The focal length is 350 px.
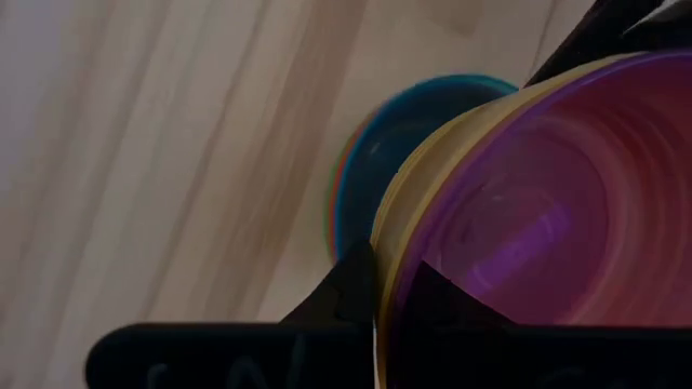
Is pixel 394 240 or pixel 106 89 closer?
pixel 394 240

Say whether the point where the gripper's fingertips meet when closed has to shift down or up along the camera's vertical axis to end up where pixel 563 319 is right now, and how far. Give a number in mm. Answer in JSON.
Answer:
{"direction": "down", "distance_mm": 27}

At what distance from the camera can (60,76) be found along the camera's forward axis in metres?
0.145

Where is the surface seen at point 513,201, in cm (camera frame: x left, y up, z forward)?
(-5.8, -0.1, 12.2)

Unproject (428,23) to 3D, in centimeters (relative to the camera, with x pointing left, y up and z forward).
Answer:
(-4.5, 9.8, 19.6)

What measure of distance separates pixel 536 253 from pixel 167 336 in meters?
0.127

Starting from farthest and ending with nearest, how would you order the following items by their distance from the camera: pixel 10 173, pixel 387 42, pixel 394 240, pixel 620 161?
pixel 387 42
pixel 10 173
pixel 620 161
pixel 394 240

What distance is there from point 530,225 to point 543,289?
25 mm

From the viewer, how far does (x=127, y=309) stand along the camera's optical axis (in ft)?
0.515

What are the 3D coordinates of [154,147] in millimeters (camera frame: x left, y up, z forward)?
(88, 23, 157)

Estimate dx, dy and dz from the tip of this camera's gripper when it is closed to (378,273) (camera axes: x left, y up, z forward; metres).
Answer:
(0.002, 0.000, -0.021)

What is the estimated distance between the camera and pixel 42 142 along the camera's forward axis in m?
0.145

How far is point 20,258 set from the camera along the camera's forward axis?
0.473 ft

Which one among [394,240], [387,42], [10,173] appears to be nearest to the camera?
[394,240]

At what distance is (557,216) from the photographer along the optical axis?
125 mm

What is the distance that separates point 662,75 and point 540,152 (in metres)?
0.036

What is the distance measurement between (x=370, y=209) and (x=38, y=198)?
14.8cm

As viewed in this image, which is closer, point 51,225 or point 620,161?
point 620,161

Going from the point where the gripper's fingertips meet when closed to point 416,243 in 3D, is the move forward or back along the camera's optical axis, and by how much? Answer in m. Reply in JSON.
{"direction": "back", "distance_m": 0.031}

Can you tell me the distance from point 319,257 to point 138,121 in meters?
0.106

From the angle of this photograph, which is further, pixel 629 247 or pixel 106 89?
pixel 106 89

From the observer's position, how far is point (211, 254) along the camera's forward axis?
0.547 ft

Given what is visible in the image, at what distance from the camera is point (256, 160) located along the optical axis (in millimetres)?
171

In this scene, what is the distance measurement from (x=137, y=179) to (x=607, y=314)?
19.9cm

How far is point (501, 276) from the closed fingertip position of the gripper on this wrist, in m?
0.050

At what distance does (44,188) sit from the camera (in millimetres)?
146

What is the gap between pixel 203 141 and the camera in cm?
16.3
